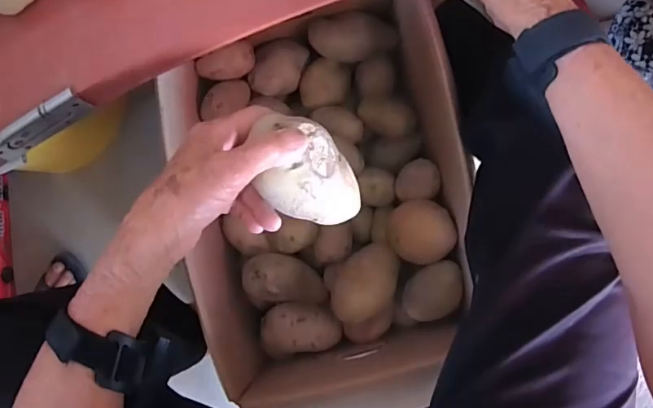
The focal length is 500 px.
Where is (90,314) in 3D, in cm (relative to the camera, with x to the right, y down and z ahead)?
(-13.7, 6.0, 26.0)

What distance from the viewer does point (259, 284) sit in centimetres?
51.4

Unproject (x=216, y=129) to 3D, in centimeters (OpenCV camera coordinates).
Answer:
(-7.0, -4.7, 31.1)

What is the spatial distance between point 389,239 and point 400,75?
0.670ft

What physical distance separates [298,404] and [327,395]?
31 millimetres

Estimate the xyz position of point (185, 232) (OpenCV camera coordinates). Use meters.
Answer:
(-0.083, 0.016, 0.286)

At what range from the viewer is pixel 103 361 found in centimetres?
26.0

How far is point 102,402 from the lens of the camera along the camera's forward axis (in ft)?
0.855

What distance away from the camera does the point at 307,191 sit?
1.069ft

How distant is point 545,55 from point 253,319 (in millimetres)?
431

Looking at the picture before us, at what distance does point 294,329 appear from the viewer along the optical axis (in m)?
0.529

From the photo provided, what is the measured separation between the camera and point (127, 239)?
267 millimetres

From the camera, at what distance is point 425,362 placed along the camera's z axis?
0.476m

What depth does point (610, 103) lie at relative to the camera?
0.220 m

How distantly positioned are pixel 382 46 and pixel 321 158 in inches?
12.47

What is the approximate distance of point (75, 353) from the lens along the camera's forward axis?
24.9 cm
